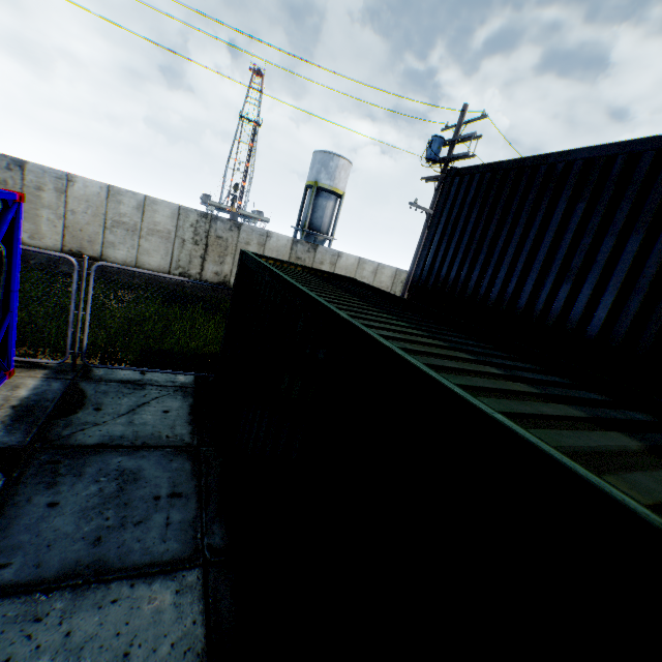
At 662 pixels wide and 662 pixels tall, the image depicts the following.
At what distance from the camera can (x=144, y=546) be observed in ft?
11.4

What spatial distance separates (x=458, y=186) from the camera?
7.46m

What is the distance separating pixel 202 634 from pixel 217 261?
13.6 m

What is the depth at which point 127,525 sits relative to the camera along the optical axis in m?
3.64

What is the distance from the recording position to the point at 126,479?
167 inches

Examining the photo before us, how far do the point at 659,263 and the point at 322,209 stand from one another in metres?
32.0

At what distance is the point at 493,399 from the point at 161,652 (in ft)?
10.8

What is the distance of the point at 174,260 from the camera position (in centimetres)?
1395

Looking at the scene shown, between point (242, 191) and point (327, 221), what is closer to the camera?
point (327, 221)

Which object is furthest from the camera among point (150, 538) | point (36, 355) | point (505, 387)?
point (36, 355)

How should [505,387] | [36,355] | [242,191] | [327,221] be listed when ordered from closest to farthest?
[505,387], [36,355], [327,221], [242,191]

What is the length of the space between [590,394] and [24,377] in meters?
7.97

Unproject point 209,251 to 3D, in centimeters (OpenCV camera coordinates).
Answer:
(-527, -343, 1436)

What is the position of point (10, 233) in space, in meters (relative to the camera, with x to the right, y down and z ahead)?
(-4.85, -1.48, 5.01)

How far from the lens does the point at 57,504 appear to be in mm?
3662

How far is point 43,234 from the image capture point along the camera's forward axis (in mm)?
12078

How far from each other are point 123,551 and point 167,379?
13.3 feet

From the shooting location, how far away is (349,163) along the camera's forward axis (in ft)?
108

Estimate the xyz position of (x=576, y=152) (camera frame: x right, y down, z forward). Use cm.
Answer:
(387, -281, 521)

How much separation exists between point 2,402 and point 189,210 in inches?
416

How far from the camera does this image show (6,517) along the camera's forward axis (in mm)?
3377

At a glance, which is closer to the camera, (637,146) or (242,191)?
(637,146)

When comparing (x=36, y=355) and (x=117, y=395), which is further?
(x=36, y=355)
